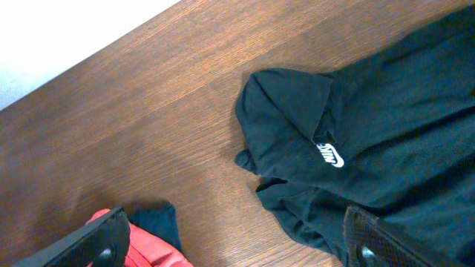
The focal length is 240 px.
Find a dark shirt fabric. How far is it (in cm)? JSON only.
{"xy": [156, 221], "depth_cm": 31.3}
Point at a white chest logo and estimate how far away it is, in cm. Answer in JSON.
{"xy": [329, 152], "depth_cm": 30.1}
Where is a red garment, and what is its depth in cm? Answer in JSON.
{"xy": [152, 253], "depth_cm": 28.7}
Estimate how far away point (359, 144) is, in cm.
29.6
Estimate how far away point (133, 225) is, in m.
0.303
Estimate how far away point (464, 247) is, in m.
0.260
